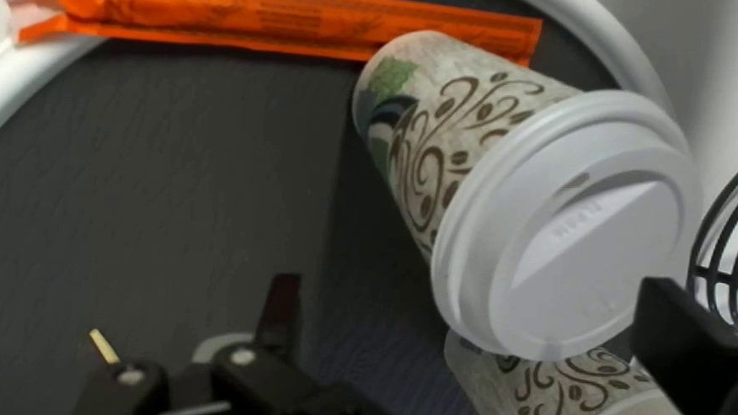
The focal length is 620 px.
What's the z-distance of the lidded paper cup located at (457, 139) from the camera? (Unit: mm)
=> Estimated at 194 mm.
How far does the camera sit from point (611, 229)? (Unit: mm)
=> That's 182 mm.
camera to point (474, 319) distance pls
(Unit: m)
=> Depth: 0.184 m.
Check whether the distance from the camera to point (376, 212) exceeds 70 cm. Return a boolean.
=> False
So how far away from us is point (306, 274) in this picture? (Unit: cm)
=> It's about 30.4 cm away.
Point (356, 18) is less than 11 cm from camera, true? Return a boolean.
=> False
